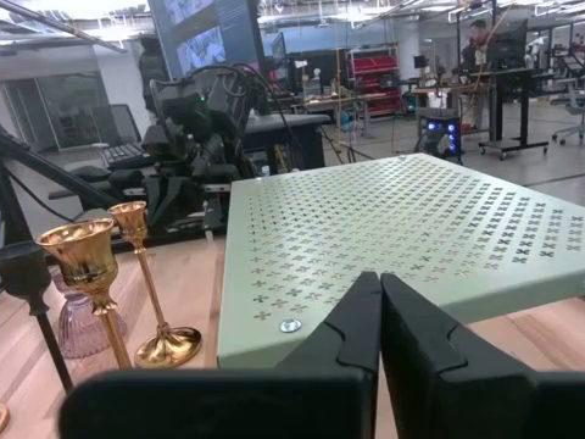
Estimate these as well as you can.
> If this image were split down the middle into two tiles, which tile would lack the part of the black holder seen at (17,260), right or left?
Right.
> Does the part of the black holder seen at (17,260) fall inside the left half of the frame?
Yes.
